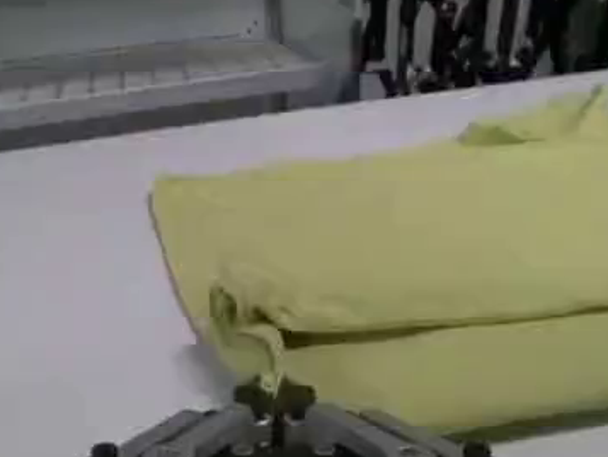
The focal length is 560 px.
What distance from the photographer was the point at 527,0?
140.2cm

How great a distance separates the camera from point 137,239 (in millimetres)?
362

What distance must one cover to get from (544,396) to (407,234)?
137 millimetres

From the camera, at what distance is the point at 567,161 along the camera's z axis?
1.488 ft

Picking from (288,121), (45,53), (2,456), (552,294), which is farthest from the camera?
(45,53)

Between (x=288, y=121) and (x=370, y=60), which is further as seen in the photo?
(x=370, y=60)

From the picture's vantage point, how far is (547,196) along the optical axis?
40.3cm

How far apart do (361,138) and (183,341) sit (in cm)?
30.8

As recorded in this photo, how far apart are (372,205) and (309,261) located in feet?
0.283

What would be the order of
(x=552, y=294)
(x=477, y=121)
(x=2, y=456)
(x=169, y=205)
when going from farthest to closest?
(x=477, y=121) > (x=169, y=205) > (x=552, y=294) > (x=2, y=456)

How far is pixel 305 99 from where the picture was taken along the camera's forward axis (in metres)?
1.354

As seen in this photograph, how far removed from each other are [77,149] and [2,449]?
0.368m

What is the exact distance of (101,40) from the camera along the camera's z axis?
1.229 m

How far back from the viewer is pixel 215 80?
3.222 feet

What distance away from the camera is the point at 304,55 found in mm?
1143

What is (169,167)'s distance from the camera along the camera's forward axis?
0.469 metres

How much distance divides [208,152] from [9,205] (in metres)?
0.174

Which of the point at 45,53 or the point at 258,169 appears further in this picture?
the point at 45,53

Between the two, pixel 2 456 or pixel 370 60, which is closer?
pixel 2 456

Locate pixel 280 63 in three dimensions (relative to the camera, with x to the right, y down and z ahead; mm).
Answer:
(-50, -318, 1110)

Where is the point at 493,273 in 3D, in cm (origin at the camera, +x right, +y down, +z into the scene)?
(10.0, 2.5, 31.5)

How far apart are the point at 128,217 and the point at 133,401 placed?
0.609 ft

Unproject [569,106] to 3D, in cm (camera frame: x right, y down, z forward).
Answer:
(24.2, -11.2, 55.5)
